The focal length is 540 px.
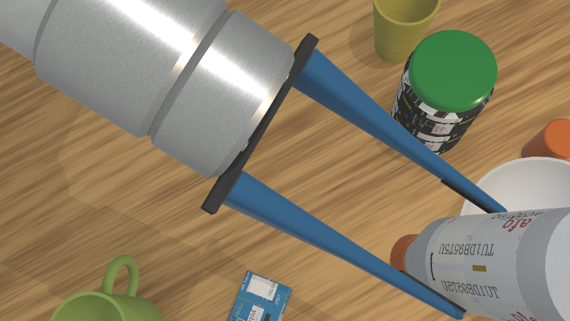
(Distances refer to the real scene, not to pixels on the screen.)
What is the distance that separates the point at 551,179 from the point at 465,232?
351mm

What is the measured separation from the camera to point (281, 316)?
53.3 centimetres

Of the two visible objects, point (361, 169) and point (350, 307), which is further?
point (361, 169)

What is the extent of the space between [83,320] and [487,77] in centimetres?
42.8

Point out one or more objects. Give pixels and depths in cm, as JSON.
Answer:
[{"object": "jar", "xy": [444, 88], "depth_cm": 45.9}, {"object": "mug", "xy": [104, 308], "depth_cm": 54.6}, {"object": "cup", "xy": [398, 34], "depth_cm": 53.8}, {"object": "bottle", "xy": [495, 262], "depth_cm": 21.1}]

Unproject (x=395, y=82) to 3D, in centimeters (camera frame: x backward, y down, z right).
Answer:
(-61.1, -8.7, 12.4)

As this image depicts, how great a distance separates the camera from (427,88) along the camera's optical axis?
460 millimetres

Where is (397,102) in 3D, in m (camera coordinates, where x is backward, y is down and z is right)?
(-0.527, -0.056, 0.109)

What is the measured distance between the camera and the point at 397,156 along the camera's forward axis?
58.7 centimetres

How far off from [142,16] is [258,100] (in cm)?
5.0

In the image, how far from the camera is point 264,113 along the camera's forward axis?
205mm

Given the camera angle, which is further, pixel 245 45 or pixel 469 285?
pixel 469 285

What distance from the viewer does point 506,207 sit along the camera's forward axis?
557 mm

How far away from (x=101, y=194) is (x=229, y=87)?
1.460 feet

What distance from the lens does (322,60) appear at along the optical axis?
23.4 cm

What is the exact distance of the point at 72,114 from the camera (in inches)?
24.79

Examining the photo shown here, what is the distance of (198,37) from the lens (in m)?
0.198

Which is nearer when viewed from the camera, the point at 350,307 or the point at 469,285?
the point at 469,285
